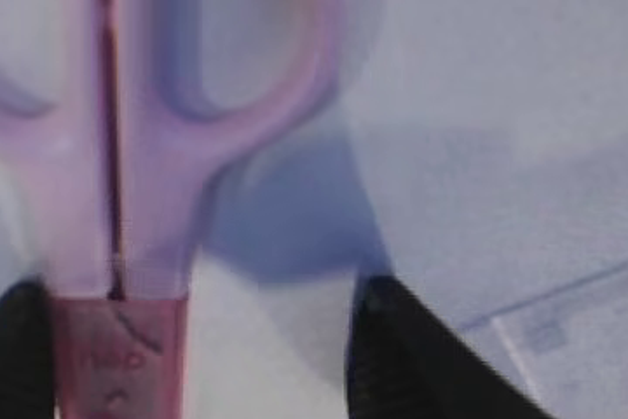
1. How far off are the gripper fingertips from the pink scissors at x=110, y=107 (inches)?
1.3 in
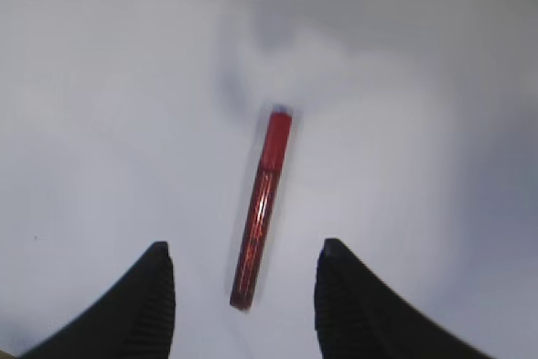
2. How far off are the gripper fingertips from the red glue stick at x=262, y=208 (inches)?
5.5 in
